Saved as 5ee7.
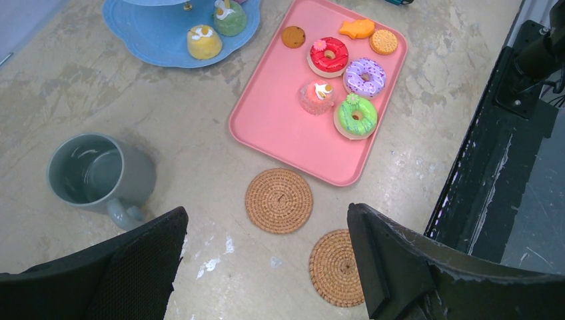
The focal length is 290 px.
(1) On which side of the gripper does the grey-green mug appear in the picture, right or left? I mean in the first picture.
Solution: Left
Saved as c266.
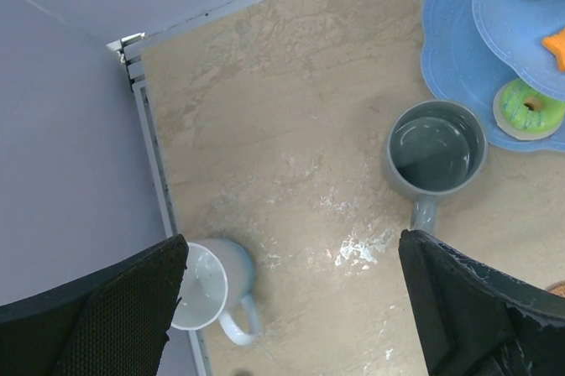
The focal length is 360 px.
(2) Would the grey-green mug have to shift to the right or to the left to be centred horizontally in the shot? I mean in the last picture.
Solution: Left
